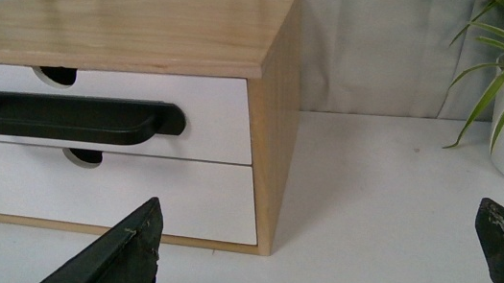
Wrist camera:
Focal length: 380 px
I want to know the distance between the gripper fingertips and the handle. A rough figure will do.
About 24 cm from the handle.
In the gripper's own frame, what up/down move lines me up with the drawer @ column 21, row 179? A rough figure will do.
It's 17 cm down.
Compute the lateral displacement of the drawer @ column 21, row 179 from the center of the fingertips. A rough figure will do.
27 cm to the left, more or less.
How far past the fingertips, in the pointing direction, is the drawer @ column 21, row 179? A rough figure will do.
22 cm more.
